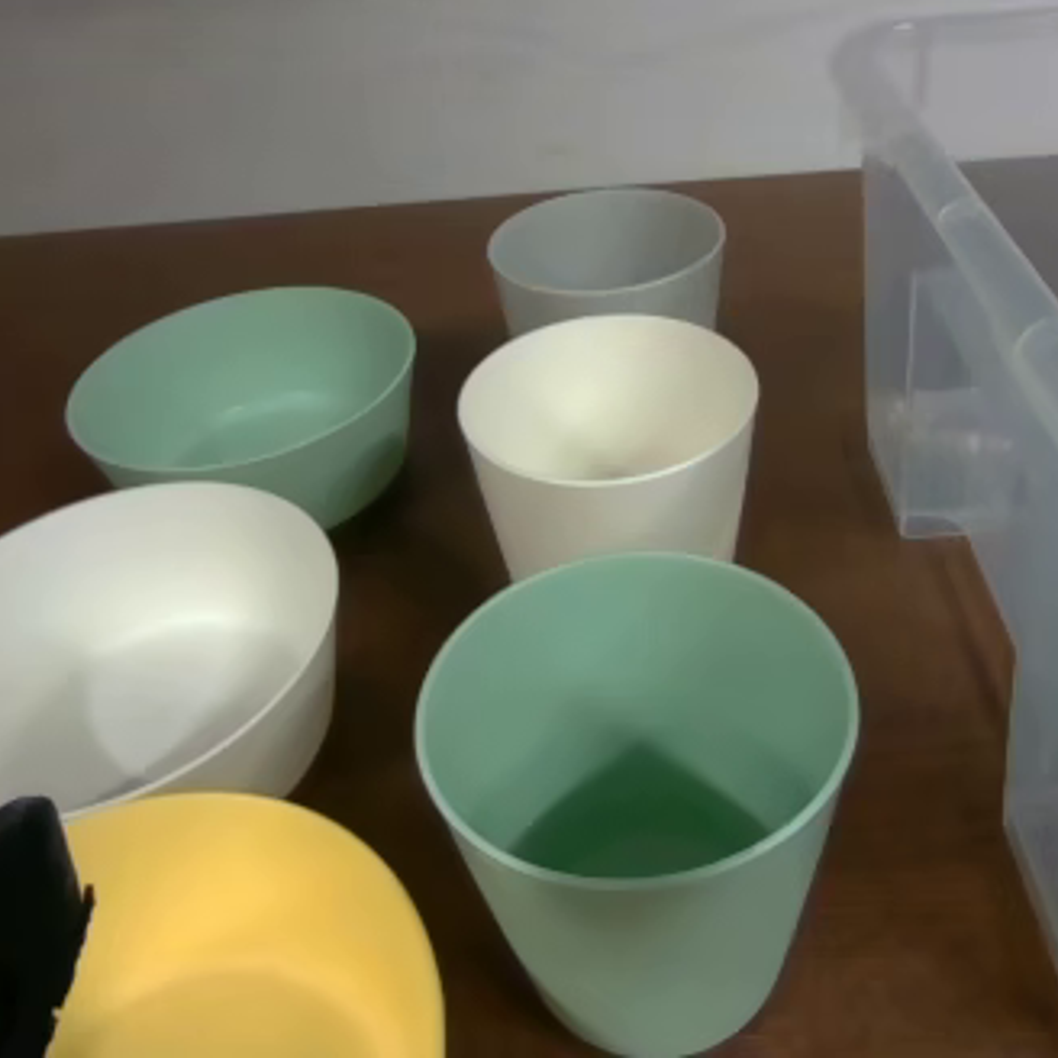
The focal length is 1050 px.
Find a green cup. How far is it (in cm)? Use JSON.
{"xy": [637, 698], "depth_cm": 23.2}
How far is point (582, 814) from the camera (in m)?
0.246
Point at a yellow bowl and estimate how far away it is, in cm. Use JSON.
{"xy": [256, 956], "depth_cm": 23.3}
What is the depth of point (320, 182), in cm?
59.6
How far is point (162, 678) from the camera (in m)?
0.308
